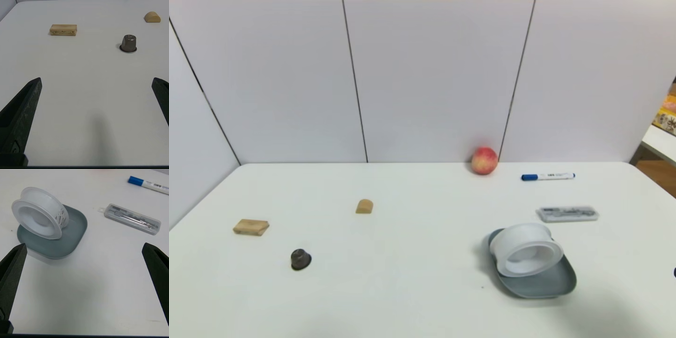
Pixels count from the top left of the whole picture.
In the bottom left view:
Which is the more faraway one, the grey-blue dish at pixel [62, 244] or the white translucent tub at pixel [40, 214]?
The grey-blue dish lies farther out.
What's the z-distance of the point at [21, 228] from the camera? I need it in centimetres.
Close to 32.1 centimetres.
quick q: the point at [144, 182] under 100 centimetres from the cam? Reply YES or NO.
YES.
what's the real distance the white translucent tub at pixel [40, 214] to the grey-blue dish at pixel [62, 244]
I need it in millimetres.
The distance is about 87 millimetres.
